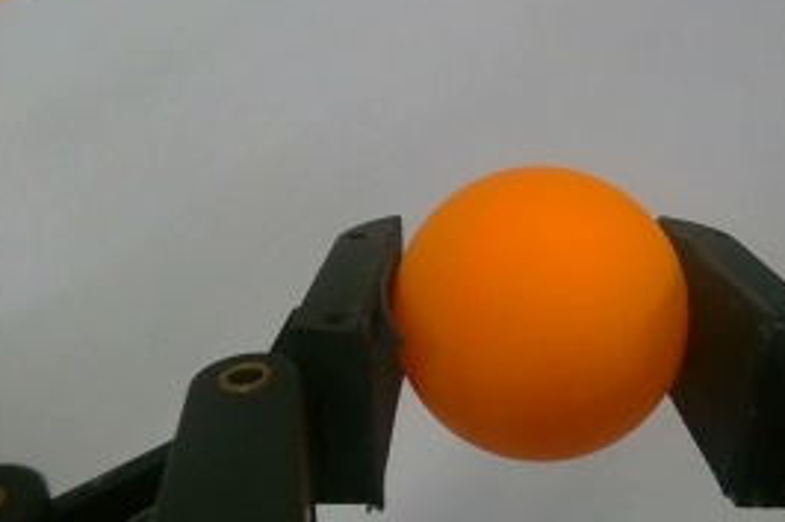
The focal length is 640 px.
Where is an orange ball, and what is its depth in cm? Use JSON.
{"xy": [538, 293], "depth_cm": 8.3}
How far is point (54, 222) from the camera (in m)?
0.223
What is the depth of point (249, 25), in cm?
26.4
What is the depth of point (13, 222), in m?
0.221
